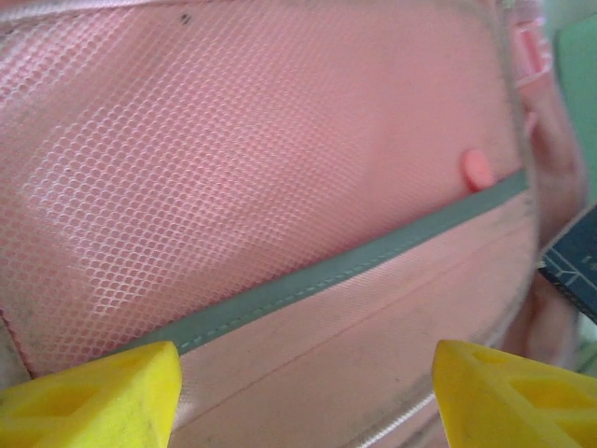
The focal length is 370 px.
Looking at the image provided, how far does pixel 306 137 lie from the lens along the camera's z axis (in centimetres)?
11.9

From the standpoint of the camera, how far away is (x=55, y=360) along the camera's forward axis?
0.264 feet

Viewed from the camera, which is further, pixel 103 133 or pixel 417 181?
pixel 417 181

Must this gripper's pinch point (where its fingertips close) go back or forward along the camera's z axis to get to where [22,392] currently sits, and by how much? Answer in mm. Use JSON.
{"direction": "back", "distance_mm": 26}

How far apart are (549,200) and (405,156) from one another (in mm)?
118

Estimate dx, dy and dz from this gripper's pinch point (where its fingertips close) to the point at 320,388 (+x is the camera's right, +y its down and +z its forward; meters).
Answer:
(0.005, 0.016, 0.019)

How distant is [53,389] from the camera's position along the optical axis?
7.0 centimetres

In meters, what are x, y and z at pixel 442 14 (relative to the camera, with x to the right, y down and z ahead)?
(0.064, -0.093, 0.162)

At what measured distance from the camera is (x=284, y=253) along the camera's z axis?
0.112 meters

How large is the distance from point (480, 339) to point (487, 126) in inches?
3.81

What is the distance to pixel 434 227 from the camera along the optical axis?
0.465 feet

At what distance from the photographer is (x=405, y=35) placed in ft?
0.480

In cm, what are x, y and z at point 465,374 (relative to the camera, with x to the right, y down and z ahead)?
(3.5, 3.2, 7.7)

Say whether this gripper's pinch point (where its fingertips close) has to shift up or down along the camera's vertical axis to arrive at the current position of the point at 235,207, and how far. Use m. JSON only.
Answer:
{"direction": "up", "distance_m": 0.039}

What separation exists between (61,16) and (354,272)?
0.104 metres

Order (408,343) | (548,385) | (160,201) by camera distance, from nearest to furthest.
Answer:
(548,385) < (160,201) < (408,343)

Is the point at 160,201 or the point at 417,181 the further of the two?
the point at 417,181

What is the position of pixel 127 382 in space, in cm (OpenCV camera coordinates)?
(-3.4, 3.1, 7.1)

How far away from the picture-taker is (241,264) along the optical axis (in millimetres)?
104

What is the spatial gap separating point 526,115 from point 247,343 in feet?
0.662

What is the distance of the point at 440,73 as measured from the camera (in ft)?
0.513

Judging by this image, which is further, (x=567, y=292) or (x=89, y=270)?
(x=567, y=292)

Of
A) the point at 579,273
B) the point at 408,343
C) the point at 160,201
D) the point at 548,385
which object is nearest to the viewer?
the point at 548,385

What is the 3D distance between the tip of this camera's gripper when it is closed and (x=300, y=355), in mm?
18

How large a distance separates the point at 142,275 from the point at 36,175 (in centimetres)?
3.2

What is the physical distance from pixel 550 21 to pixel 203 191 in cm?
42.3

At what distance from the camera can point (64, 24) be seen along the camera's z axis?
0.084 meters
